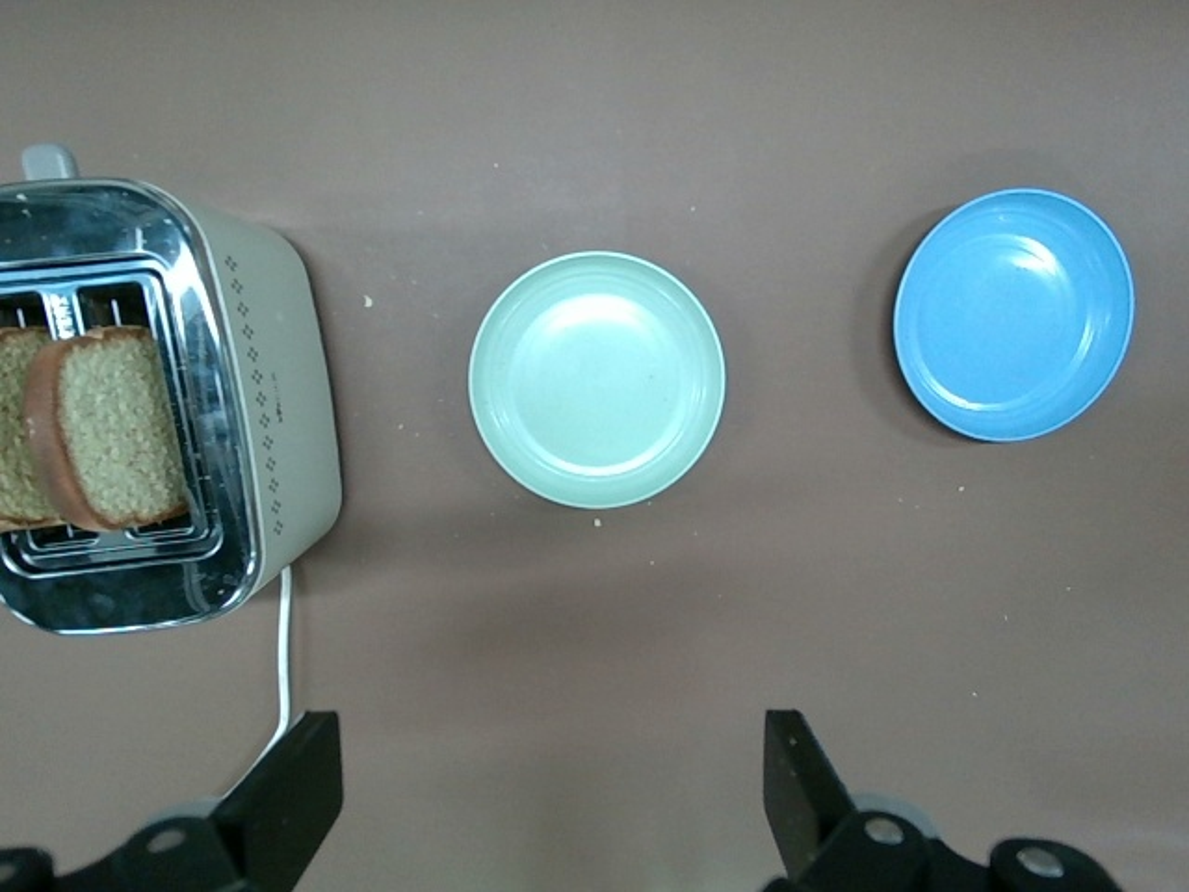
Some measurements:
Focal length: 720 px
[request] For someone behind the camera facing the same way, is the toaster on their right-hand side?
[reply] no
[request] Trimming one side off the image so that the toaster stays in, which side goes, the left or right?
[reply] right
